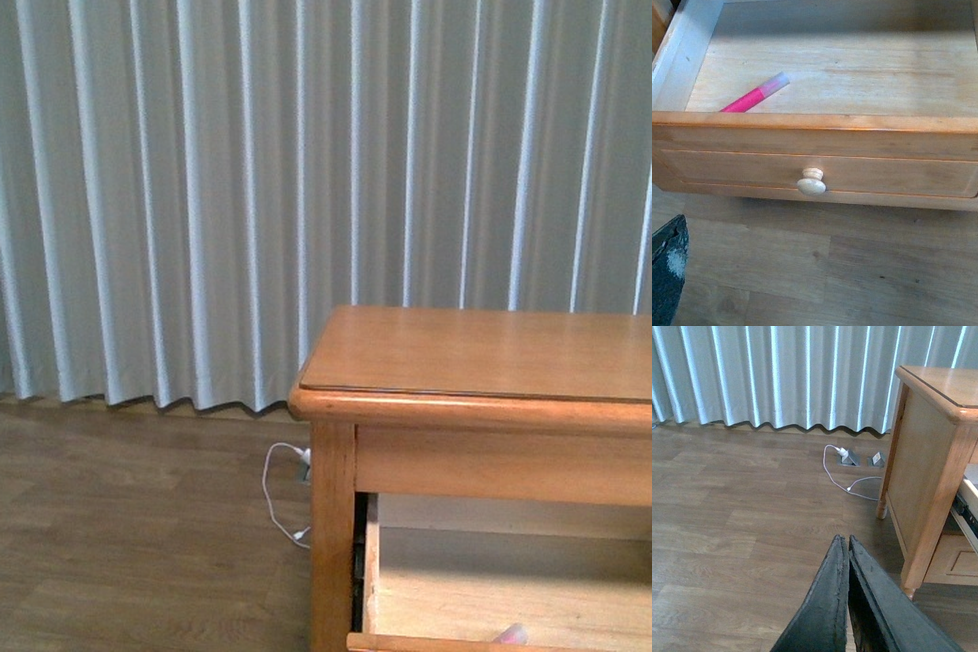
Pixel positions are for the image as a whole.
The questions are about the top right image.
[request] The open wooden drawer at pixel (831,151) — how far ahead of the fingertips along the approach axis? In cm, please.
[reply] 17.4 cm.
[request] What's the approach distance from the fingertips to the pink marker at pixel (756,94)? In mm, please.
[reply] 312 mm.
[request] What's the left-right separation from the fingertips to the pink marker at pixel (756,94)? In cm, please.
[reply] 6.1 cm to the left.
